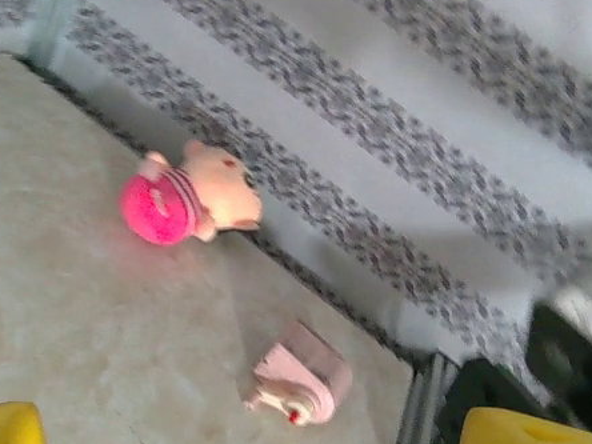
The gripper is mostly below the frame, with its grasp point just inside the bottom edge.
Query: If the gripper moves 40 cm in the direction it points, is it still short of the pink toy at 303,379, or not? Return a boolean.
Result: False
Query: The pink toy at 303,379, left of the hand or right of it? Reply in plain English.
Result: In the photo, the pink toy at 303,379 is found to the right of the gripper.
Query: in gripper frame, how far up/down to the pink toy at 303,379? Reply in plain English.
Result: For the arm to point straight at the pink toy at 303,379, its up/down shift in the gripper's frame is 26.9 cm down.
